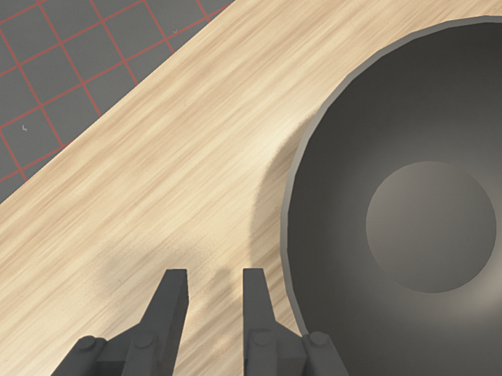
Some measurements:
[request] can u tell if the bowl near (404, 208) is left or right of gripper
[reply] right
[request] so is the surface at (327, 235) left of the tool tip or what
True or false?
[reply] false
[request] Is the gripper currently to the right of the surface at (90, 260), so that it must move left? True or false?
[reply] true
